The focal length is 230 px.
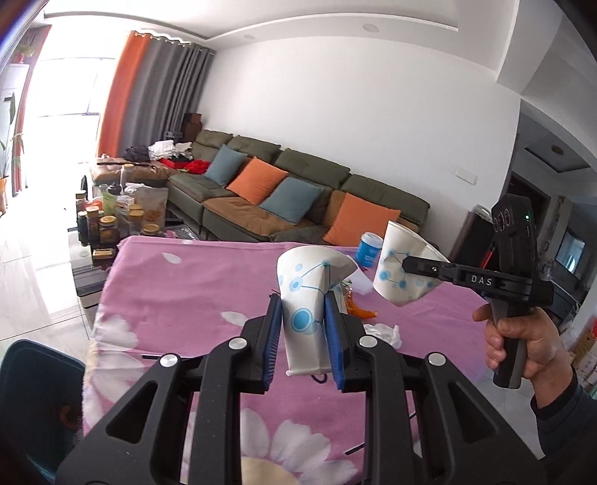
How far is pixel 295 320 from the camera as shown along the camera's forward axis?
114mm

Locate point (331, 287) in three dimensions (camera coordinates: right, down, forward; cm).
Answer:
(1.8, 2.7, 12.9)

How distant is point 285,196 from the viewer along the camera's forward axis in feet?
5.764

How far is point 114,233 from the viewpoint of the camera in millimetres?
736

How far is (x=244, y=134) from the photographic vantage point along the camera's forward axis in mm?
2562

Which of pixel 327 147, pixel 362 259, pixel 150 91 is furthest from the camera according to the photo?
pixel 150 91

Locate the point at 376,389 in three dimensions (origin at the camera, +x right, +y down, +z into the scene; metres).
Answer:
(0.023, 0.045, 0.056)

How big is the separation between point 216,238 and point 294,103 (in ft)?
5.332

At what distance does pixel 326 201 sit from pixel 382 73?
1.376 metres

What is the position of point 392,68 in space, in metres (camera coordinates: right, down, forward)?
(0.844, -1.583, 1.542)

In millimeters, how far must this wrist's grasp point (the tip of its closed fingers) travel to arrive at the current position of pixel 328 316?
31

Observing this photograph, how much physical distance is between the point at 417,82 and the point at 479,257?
1542 mm

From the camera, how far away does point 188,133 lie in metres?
2.912

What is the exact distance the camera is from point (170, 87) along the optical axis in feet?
8.203

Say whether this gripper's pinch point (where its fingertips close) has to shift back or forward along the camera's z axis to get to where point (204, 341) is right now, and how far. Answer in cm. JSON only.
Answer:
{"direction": "forward", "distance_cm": 7.4}

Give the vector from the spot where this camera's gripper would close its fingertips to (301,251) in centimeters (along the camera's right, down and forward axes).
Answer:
(0.0, -2.8, 0.4)

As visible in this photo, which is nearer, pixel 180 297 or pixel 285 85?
pixel 180 297

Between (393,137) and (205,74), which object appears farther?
(205,74)

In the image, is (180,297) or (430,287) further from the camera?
(180,297)

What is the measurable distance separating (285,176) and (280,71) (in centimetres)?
151.3

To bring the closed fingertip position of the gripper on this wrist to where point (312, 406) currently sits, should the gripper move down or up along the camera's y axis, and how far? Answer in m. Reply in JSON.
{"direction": "down", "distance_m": 0.119}

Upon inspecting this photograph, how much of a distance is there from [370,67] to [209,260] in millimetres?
2281

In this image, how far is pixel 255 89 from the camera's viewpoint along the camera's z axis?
7.873 feet

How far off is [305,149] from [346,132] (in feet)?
1.452

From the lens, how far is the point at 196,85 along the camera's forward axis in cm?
283.5

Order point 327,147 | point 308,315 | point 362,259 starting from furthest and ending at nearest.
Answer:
point 327,147 → point 362,259 → point 308,315

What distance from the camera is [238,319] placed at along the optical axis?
254 millimetres
